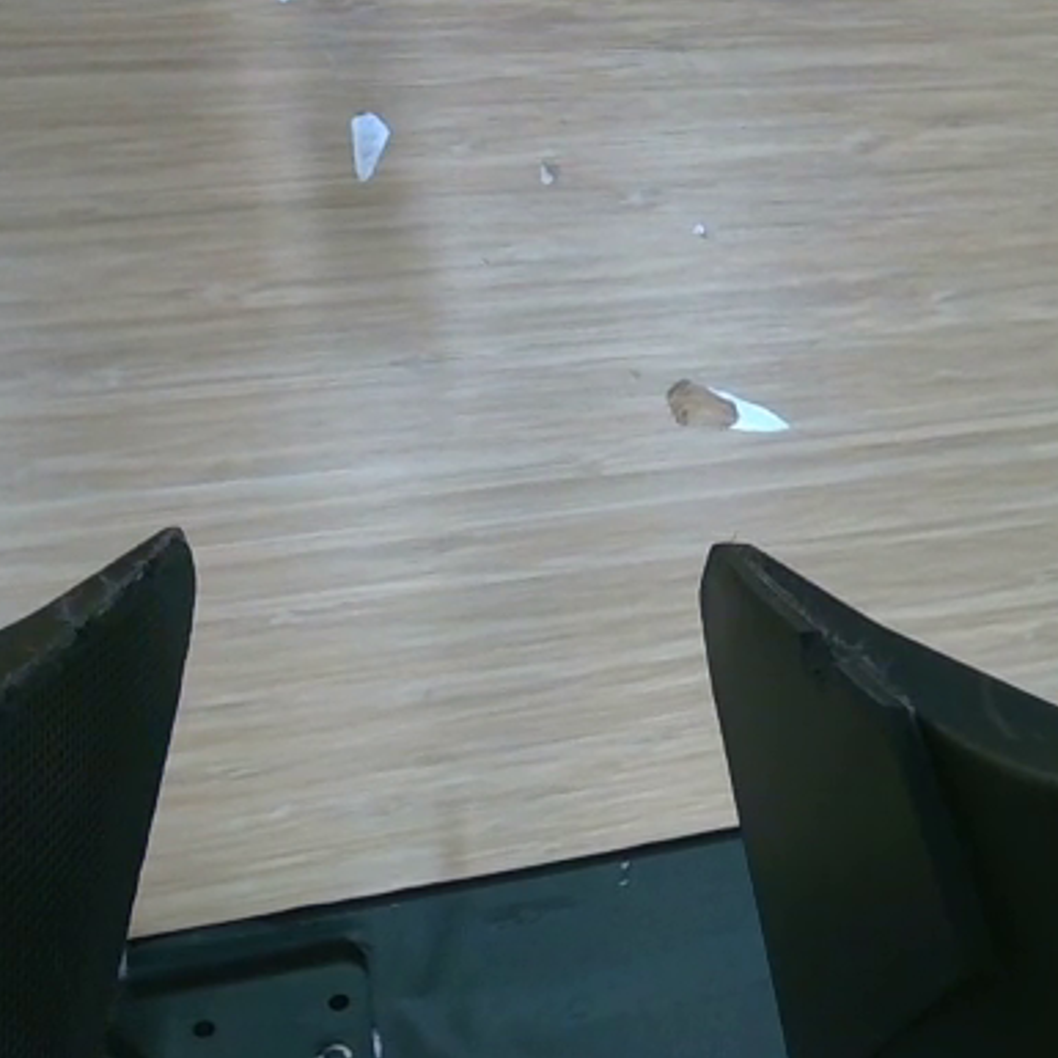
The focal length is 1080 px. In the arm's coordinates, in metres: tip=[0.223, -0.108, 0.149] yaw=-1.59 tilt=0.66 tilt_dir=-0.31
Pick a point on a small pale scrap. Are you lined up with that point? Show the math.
Small pale scrap: at (372, 130)
Where the gripper would land if lowered straight down: (348, 366)
Error right in the picture: about 0.007 m
Error up in the picture: about 0.059 m
Picture right, in the arm's axes = (cos(yaw), sin(yaw)) = (cos(-1.59), sin(-1.59)) = (-0.019, -1.000)
Picture up, in the arm's axes = (-sin(yaw), cos(yaw)) = (1.000, -0.019)
Move = error right * picture right + error up * picture up = 0.007 * (-0.019, -1.000) + 0.059 * (1.000, -0.019) = (0.059, -0.008) m
New position = tip + move = (0.223, -0.108) + (0.059, -0.008) = (0.282, -0.116) m
Distance to move = sqrt(0.059^2 + (-0.008)^2) = 0.060 m
Lined up (within 0.02 m)? 0.060 >= 0.02, so no
